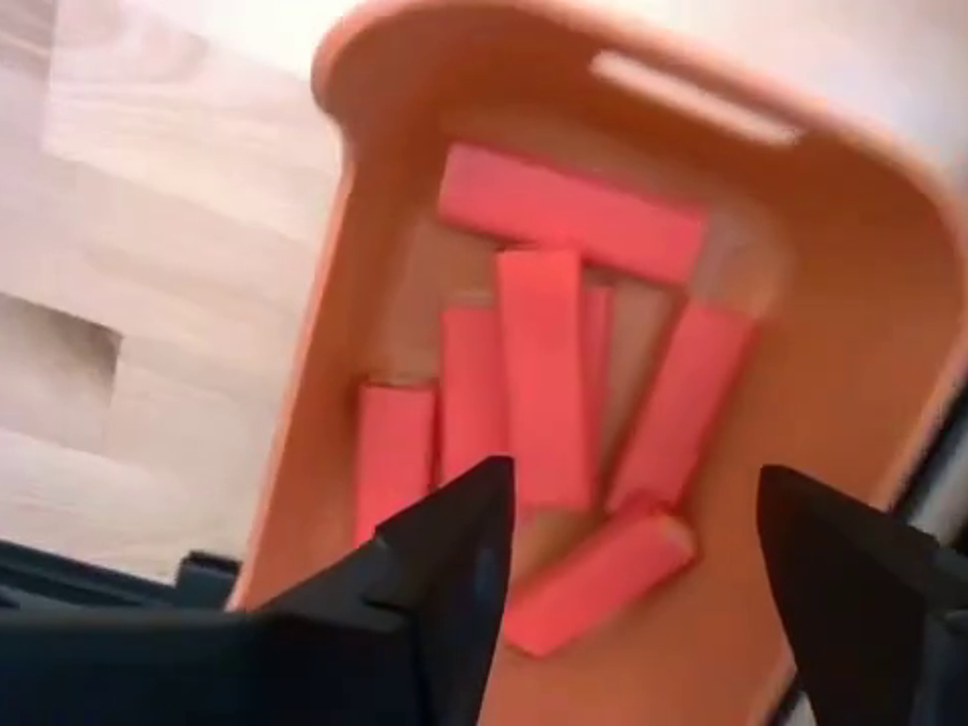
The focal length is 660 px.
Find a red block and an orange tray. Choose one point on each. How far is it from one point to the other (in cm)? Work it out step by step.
Red block: pixel (509, 198), depth ≈ 19.0 cm
Orange tray: pixel (843, 251), depth ≈ 17.1 cm
Difference across the image ≈ 9.2 cm
Depth difference = 19.0 - 17.1 = 1.9 cm
Total distance = √(difference across the image² + depth difference²) = √(9.2² + 1.9²) = 9.4 cm
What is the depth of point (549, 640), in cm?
22.4
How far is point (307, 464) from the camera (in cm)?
18.8
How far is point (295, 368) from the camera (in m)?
0.161
